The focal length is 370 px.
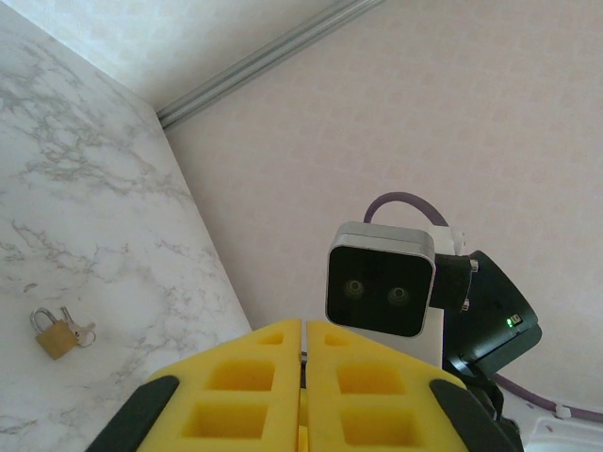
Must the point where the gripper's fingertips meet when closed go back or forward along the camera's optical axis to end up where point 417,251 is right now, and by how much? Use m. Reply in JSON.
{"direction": "forward", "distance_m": 0.046}

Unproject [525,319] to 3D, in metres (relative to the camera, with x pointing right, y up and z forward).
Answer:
(0.132, -0.056, 0.215)

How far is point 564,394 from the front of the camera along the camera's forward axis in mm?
636

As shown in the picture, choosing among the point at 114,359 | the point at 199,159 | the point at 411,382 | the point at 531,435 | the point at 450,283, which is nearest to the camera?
the point at 411,382

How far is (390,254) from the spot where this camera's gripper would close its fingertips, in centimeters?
6.1

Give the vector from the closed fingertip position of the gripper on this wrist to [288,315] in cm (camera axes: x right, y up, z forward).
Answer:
(-2.4, -15.2, 63.9)

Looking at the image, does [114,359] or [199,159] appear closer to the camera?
[114,359]

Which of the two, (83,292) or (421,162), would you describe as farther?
(421,162)

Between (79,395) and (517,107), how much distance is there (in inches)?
31.45

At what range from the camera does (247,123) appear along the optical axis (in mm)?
795

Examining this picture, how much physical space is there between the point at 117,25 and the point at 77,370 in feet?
1.697

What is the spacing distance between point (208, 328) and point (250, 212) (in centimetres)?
29.1

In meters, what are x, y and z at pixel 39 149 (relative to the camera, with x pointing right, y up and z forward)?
(-0.284, 0.082, 0.397)

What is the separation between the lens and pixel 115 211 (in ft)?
1.548

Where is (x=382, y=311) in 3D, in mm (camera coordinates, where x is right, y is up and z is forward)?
(34, -36, 153)

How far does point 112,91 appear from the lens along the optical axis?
635mm

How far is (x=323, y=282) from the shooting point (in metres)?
0.730

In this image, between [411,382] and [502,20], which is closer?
[411,382]

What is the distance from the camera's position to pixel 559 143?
0.673 m

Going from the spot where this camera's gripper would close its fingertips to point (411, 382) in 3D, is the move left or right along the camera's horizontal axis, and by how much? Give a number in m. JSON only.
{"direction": "right", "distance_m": 0.018}

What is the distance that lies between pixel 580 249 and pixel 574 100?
27.5 centimetres

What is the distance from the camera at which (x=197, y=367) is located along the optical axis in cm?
6.8

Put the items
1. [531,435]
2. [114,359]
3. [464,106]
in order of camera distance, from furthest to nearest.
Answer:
[464,106]
[114,359]
[531,435]

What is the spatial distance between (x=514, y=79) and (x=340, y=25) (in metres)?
0.362

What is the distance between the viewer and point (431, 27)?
738 millimetres

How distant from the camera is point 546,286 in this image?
0.656m

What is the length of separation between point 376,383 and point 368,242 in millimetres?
80
